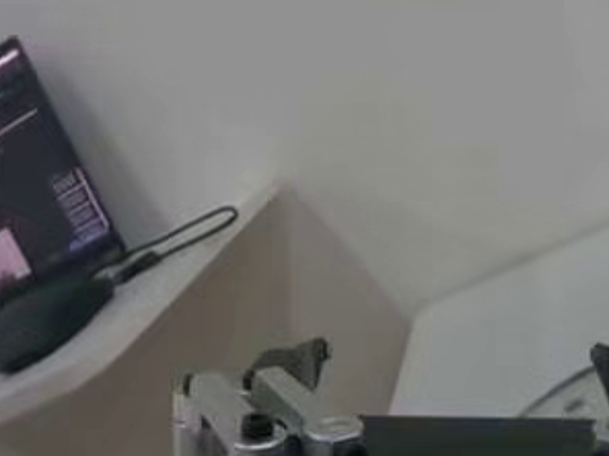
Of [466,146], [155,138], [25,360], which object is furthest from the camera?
[155,138]

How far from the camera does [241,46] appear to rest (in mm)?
696

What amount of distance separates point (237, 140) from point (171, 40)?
12.0 cm

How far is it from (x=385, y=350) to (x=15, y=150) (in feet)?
1.492

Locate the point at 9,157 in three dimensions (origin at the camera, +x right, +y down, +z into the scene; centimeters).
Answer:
(-30.9, -7.8, 79.2)

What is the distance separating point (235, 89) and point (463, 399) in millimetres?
387

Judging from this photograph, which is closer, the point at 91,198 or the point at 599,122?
the point at 599,122

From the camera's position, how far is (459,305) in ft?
2.243

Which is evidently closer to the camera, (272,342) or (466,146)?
(466,146)

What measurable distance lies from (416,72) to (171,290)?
30.8cm

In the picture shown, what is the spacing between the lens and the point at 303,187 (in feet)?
2.405

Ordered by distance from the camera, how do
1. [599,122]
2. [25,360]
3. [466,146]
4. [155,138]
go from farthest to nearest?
[155,138], [466,146], [599,122], [25,360]

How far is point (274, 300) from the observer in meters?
0.797

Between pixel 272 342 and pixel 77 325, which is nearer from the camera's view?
pixel 77 325

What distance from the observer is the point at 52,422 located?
3.179 feet

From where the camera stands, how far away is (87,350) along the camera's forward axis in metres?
0.459

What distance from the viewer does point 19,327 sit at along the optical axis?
0.516 m

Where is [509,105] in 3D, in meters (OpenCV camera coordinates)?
(0.198, -0.119, 0.630)

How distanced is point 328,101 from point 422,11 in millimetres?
133

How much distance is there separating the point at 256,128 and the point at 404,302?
247 mm

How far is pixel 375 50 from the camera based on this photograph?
2.142 ft

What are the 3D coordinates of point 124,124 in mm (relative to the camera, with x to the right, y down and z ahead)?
(-188, -113, 771)

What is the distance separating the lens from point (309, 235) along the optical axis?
752 mm
